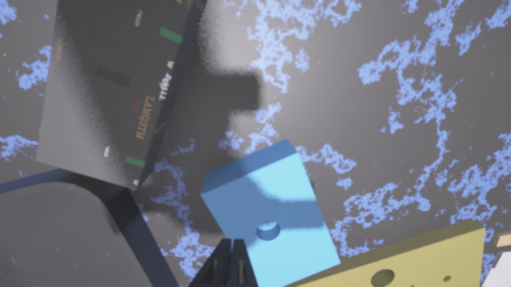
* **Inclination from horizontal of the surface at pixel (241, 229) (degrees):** 0 deg
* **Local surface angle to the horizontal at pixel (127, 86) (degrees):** 0 deg
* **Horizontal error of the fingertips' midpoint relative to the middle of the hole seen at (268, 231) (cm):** 2.8 centimeters
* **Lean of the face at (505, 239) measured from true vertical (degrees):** 89 deg
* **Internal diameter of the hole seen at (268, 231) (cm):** 1.6 centimeters
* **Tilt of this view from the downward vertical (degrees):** 19 deg
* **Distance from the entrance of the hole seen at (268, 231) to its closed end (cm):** 1.1 centimeters
